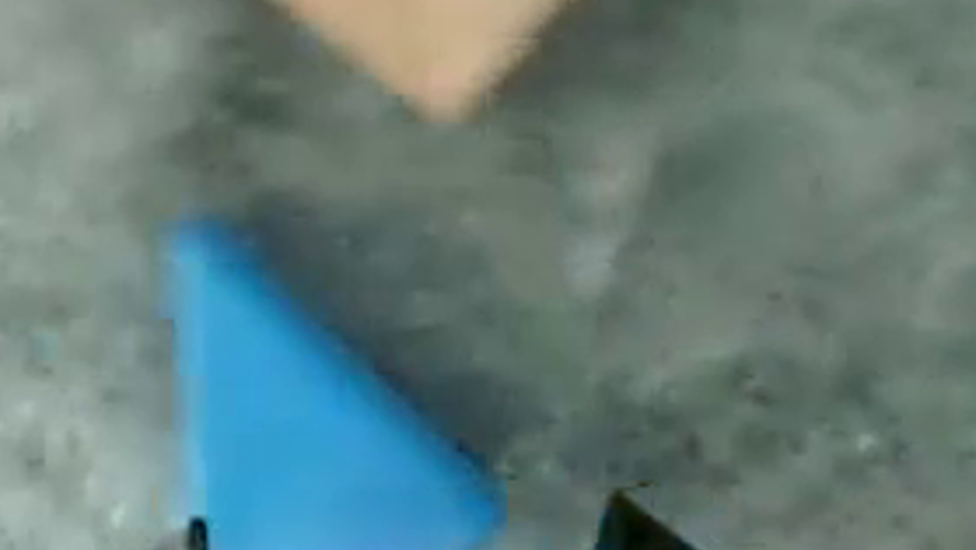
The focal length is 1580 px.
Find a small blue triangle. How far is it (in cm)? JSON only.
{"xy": [306, 499], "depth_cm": 12.7}
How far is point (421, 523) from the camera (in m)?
0.126
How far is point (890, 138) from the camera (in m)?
0.123
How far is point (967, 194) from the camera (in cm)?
12.4
